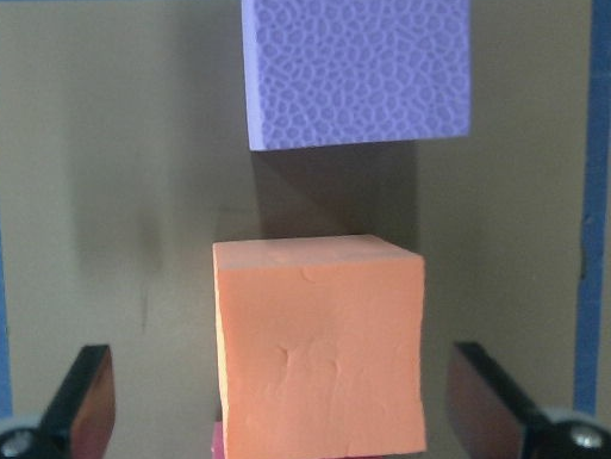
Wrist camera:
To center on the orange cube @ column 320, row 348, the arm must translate right.
